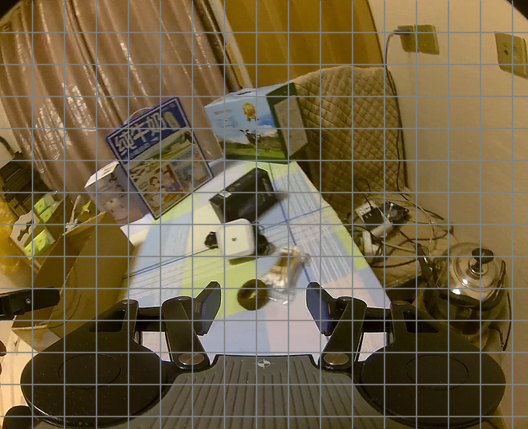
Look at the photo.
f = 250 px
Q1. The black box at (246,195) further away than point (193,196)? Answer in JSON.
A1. {"answer": false}

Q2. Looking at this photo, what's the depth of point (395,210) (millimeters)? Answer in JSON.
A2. {"answer_mm": 794}

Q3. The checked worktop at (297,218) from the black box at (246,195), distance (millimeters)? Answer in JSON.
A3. {"answer_mm": 110}

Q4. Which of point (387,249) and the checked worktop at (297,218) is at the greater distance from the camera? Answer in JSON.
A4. {"answer": "point (387,249)"}

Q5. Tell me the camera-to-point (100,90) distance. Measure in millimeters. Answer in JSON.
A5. {"answer_mm": 1178}

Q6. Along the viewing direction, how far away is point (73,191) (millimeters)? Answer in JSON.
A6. {"answer_mm": 1594}

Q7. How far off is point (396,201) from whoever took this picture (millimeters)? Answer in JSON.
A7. {"answer_mm": 857}

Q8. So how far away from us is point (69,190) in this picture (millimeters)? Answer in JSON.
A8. {"answer_mm": 1583}

